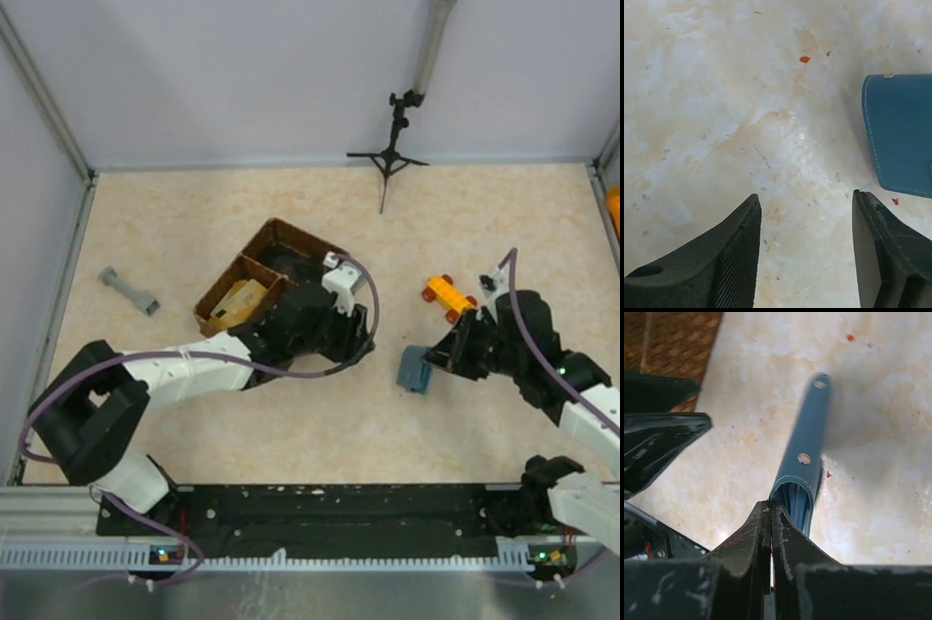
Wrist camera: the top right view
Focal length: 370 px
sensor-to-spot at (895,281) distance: 7.2 cm
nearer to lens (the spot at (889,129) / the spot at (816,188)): the spot at (889,129)
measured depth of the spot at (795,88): 24.1 cm
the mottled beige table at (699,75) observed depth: 22.7 cm
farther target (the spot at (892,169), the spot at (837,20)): the spot at (837,20)
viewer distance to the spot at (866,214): 12.4 cm
